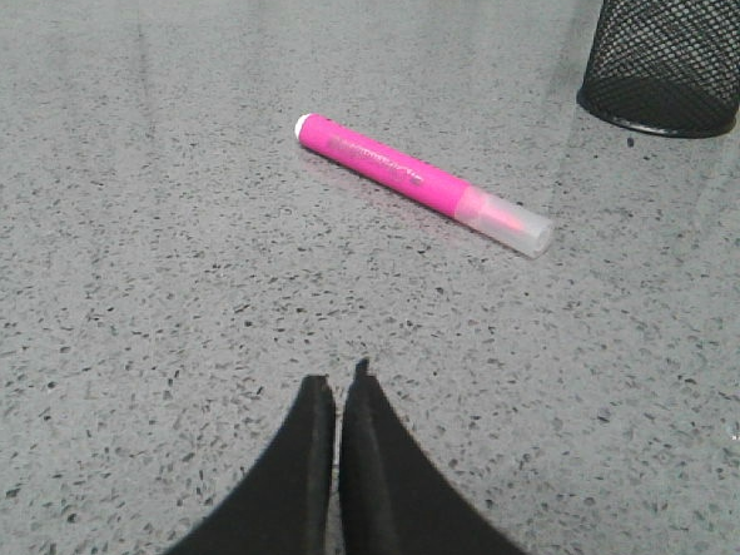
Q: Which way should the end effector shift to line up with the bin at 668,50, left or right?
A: Right.
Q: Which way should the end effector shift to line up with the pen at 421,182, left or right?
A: Right.
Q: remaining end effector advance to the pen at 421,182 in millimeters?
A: 149 millimetres.
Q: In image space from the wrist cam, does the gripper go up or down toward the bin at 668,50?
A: Up.
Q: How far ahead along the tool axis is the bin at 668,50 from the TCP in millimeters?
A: 242 millimetres.
